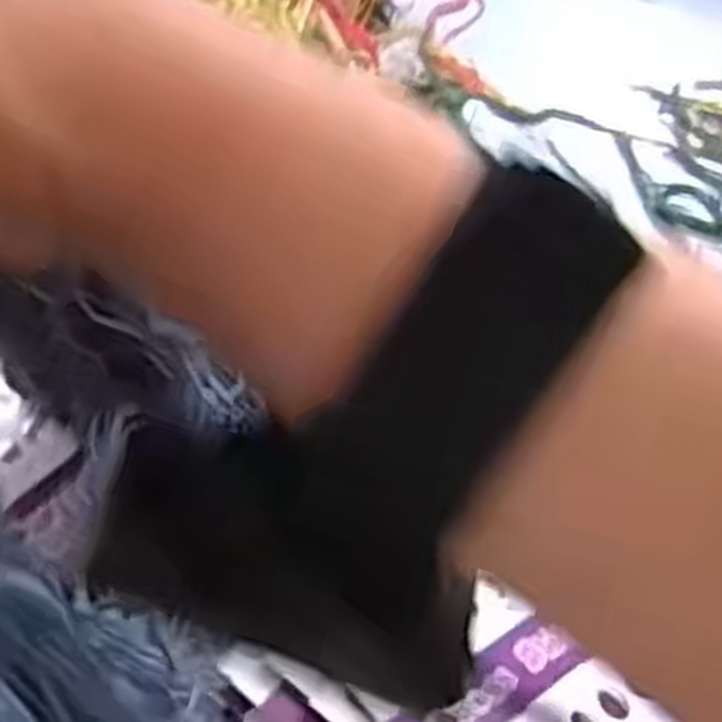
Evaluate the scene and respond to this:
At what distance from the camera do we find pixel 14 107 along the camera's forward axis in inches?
5.99

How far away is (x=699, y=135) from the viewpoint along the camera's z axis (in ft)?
2.228

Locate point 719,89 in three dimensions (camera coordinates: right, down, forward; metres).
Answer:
(0.209, -0.158, 0.710)

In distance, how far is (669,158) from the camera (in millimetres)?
625

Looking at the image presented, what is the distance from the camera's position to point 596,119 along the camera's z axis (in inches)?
25.90

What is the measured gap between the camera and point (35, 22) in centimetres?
15.4

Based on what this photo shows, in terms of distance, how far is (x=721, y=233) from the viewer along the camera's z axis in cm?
58.0

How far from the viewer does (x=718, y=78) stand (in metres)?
0.716

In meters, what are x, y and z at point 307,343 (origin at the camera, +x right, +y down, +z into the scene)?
(-0.007, -0.002, 0.163)

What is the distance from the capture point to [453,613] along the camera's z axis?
21.2 centimetres

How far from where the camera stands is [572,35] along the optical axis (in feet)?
2.465
